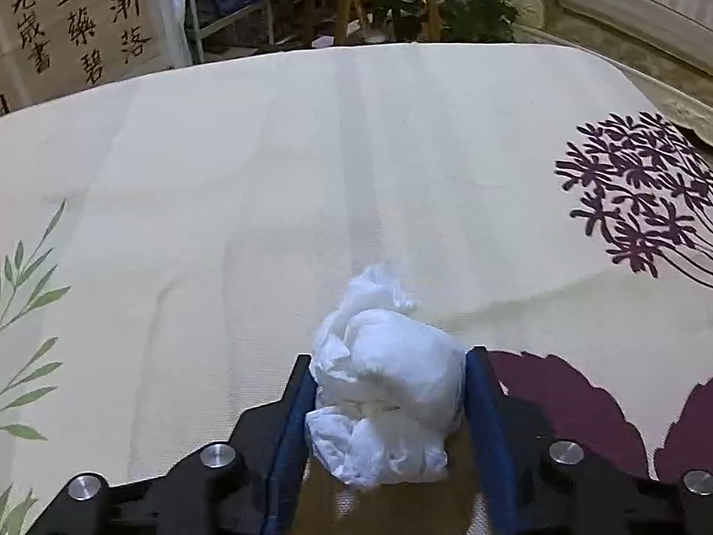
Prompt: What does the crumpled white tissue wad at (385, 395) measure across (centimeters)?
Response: Roughly 4 centimeters.

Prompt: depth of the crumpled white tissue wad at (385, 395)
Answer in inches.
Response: Roughly 4 inches.

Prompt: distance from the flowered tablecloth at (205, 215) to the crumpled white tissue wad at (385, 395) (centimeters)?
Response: Roughly 11 centimeters.

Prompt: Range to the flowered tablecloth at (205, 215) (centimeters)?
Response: Roughly 17 centimeters.

